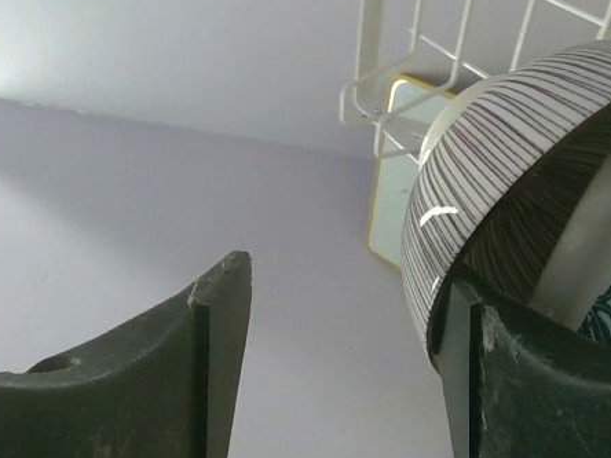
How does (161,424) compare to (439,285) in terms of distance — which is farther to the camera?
(439,285)

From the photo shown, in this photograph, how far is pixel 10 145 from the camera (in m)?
0.966

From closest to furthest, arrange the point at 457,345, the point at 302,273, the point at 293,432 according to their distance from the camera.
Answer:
the point at 457,345 < the point at 293,432 < the point at 302,273

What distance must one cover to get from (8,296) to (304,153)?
52.2cm

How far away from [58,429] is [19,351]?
3.019 feet

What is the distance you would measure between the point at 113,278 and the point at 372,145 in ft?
1.500

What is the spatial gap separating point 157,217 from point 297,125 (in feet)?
0.902

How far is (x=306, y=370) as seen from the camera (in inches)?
31.56

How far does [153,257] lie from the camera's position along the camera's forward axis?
0.877m

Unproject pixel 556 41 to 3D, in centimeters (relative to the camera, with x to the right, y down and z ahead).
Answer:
(25.2, -18.8, 51.6)

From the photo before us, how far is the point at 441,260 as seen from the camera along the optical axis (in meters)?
0.123

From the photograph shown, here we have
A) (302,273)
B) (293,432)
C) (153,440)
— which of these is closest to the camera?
(153,440)

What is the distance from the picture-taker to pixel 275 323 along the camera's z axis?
2.711ft

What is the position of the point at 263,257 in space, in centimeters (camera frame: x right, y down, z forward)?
(-6.4, 4.5, 85.7)

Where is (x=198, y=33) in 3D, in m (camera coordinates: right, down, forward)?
(-0.130, -0.239, 0.659)

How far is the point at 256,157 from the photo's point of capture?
90.4cm

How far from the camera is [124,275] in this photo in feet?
2.868

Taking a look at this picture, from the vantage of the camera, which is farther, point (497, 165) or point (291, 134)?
point (291, 134)

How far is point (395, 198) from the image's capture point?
0.750m

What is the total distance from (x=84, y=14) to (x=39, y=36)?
4.58 inches

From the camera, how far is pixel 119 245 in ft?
2.920

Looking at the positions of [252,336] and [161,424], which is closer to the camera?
[161,424]

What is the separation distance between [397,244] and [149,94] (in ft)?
1.459
